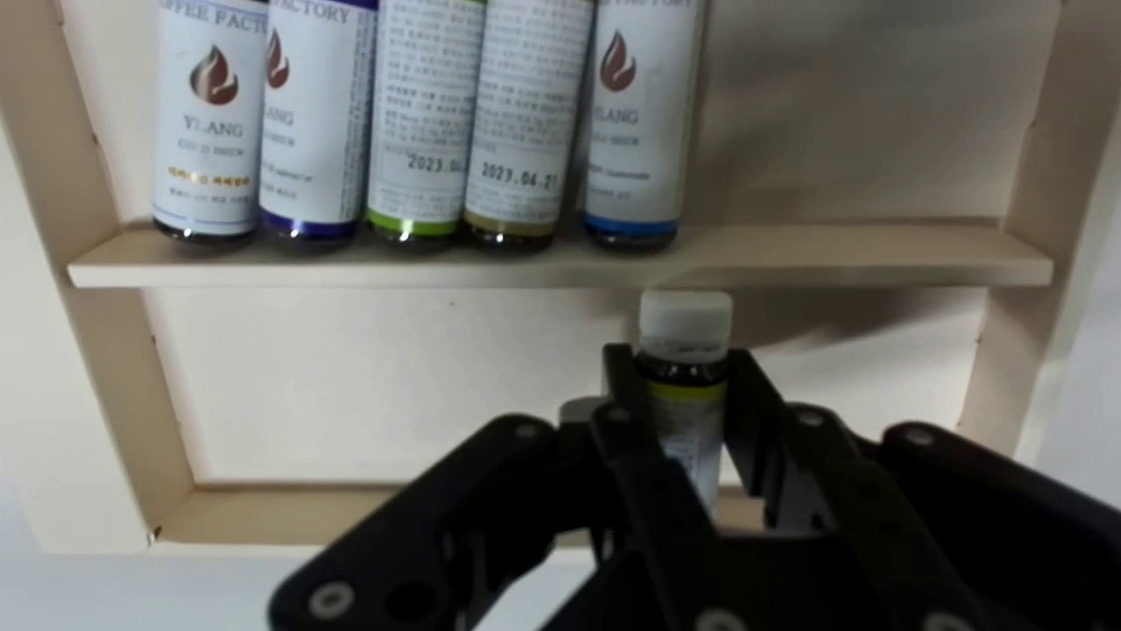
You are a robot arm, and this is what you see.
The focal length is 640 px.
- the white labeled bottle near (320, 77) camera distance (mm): 144
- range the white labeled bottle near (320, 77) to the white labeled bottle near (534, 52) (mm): 48
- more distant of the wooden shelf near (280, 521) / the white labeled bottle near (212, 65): wooden shelf
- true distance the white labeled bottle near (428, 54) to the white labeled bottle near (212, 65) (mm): 49
